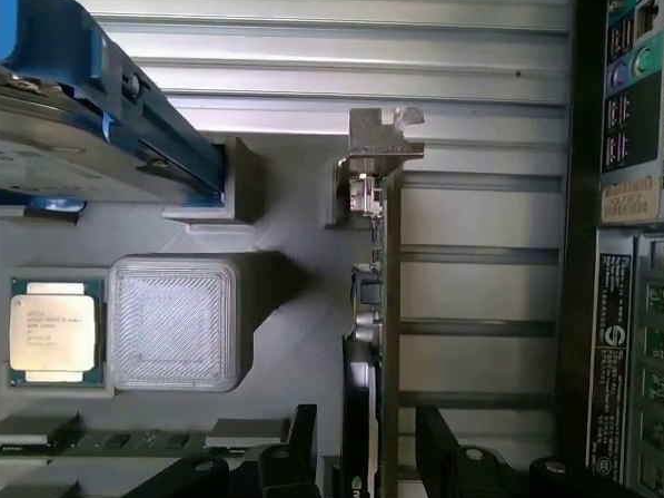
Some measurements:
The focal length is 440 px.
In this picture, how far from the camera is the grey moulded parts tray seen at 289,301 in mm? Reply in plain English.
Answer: Around 228mm.
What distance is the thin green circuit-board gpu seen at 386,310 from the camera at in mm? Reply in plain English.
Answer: Somewhere near 157mm.
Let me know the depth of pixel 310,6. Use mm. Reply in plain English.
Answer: Pixel 310,6 sits about 236mm away.
